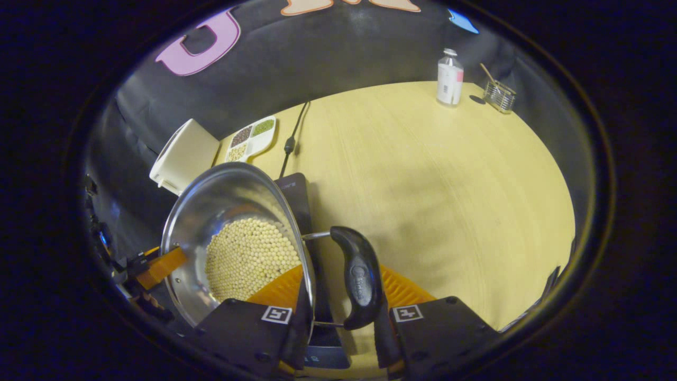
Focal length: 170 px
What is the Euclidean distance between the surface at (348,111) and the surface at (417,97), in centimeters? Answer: About 19.3 centimeters.
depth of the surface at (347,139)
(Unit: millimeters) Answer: About 320 millimeters.
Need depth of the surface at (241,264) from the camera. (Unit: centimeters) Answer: About 17.8 centimeters.
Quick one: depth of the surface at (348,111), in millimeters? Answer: About 364 millimeters.
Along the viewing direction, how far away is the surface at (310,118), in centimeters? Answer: About 38.7 centimeters.
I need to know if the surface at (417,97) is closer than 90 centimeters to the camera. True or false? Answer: True.
